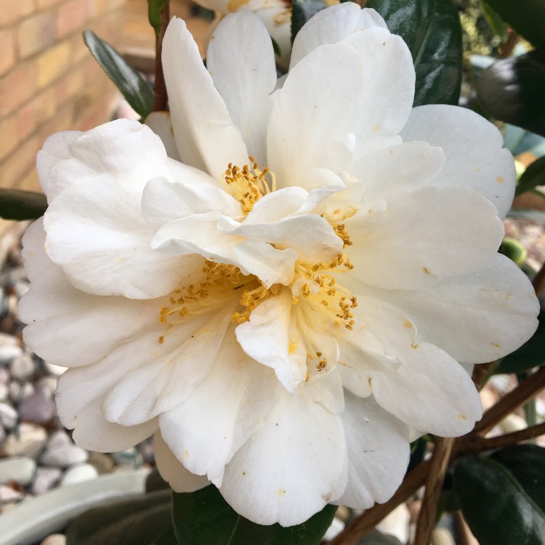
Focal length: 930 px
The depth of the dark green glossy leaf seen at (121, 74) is 306mm.
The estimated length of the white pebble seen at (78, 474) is 23mm.
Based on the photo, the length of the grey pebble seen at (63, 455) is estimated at 30mm.
